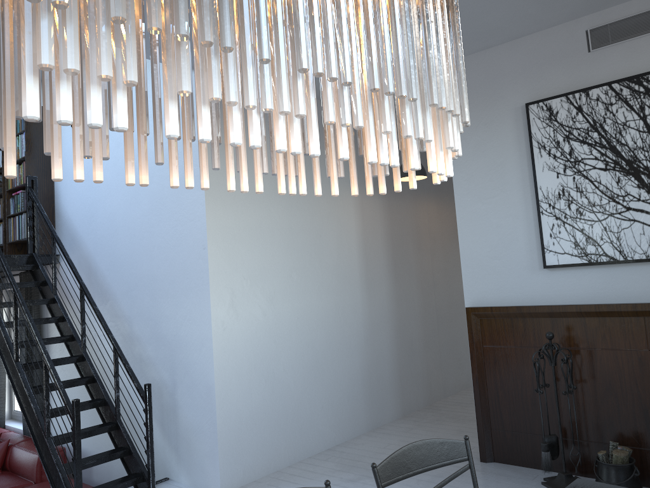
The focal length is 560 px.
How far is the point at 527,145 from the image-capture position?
4.38 m

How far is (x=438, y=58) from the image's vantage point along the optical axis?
2.45 feet

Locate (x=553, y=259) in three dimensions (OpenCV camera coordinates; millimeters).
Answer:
(1704, 284, 4189)

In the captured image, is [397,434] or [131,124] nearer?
[131,124]

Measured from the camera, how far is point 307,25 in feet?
2.07

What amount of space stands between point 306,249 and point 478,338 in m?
1.71

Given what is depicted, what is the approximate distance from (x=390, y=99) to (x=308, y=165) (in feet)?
15.3

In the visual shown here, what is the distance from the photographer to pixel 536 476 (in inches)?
161

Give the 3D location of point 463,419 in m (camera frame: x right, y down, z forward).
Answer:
(1.41, 2.03, 5.75)

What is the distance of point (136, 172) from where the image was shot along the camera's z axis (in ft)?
16.6

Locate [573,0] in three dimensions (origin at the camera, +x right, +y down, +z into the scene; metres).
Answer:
(1.71, -1.52, 3.86)

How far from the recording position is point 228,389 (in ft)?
14.2

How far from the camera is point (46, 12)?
41 cm

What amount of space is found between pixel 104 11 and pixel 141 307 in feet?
15.8

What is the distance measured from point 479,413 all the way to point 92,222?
157 inches

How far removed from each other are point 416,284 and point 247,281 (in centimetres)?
261

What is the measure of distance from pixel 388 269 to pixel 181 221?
2.52 metres

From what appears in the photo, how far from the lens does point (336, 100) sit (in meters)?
0.65

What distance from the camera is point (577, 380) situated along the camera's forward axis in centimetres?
406

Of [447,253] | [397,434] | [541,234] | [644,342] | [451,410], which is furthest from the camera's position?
[447,253]

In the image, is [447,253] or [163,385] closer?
[163,385]

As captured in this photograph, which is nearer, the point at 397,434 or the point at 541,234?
the point at 541,234

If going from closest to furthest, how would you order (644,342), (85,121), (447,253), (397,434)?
(85,121) → (644,342) → (397,434) → (447,253)
